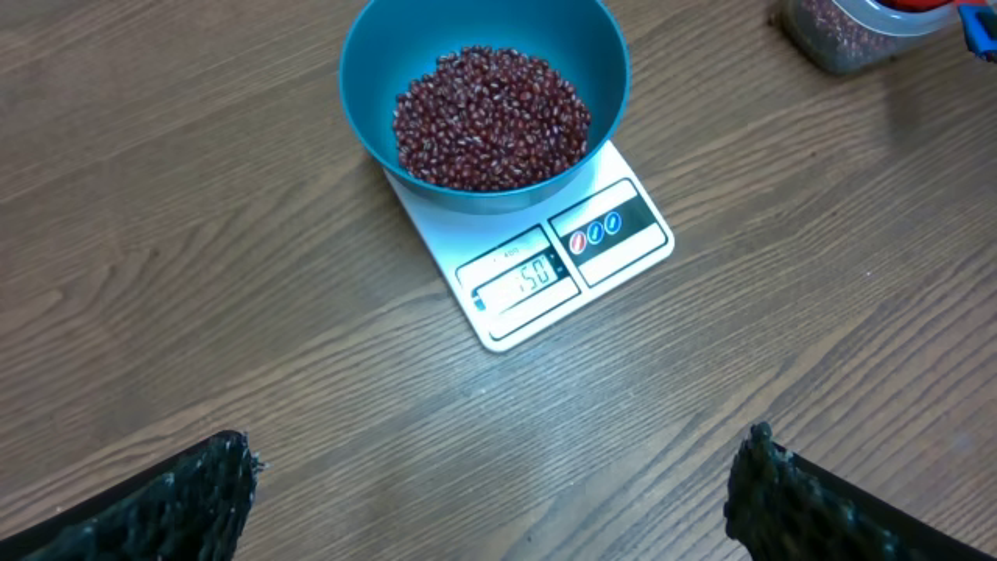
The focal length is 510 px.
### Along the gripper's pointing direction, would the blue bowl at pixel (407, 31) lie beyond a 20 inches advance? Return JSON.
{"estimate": false}

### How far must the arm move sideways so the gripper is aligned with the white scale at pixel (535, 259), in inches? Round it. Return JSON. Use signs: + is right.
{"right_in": 1}

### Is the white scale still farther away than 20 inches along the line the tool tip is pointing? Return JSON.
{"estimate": false}

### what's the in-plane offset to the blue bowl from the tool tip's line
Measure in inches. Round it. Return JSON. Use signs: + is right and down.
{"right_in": -2, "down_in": -3}

